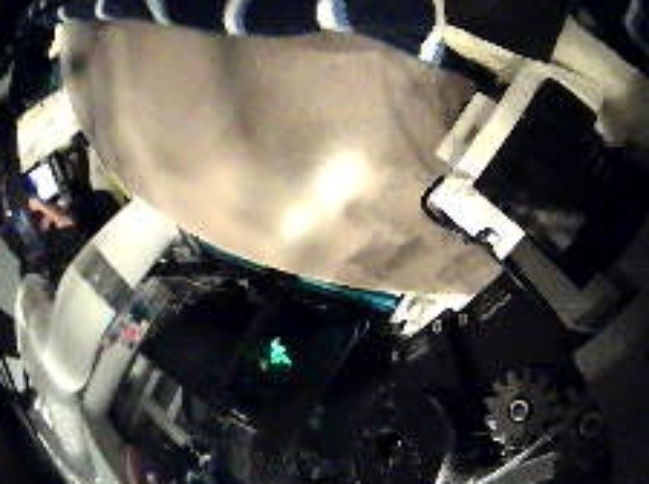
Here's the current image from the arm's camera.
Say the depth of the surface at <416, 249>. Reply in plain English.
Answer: Measured from the camera, the surface at <416, 249> is 10.1cm away.
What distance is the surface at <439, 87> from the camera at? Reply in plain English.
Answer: The scene depth at the surface at <439, 87> is 5.0cm.
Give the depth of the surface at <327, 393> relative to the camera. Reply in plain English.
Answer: Measured from the camera, the surface at <327, 393> is 26.5cm away.
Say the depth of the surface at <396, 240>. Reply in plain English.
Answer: As far as I can tell, the surface at <396, 240> is 10.1cm from the camera.
